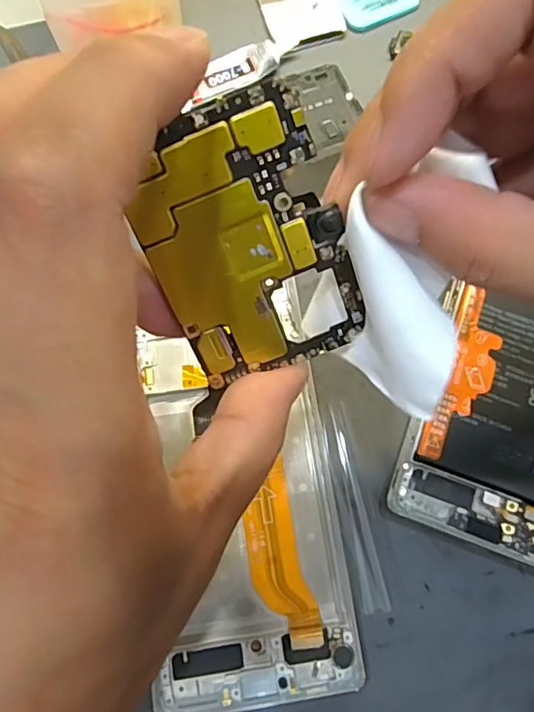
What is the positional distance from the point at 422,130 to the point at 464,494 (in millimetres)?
146

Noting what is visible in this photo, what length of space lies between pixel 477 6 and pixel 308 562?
171 millimetres

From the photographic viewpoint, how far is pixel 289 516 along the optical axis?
0.646 ft

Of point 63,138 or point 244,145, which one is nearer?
point 63,138

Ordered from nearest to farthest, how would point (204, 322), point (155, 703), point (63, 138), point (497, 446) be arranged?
point (63, 138)
point (204, 322)
point (155, 703)
point (497, 446)

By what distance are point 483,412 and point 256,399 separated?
117mm

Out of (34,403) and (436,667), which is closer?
(34,403)

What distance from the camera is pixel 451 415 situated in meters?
0.203

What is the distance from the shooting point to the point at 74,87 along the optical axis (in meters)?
0.068

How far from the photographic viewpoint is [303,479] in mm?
201

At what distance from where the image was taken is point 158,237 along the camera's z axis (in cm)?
11.6

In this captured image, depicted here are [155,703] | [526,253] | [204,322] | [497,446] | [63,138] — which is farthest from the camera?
[497,446]

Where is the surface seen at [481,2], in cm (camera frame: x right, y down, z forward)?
(3.6, -5.9, 8.8)

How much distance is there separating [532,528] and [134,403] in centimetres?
17.6

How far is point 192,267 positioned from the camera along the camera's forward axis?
12.0 cm

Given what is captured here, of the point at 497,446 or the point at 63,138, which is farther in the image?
the point at 497,446

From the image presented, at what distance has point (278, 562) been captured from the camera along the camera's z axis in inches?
7.58

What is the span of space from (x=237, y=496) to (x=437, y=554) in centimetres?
11.5

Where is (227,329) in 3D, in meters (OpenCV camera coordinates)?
(-0.010, -0.006, 0.128)

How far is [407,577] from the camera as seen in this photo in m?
0.194

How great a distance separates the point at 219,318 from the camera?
12.6 centimetres

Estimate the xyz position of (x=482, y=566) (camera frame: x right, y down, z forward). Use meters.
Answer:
(0.080, 0.078, 0.195)

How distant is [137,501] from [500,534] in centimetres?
16.2
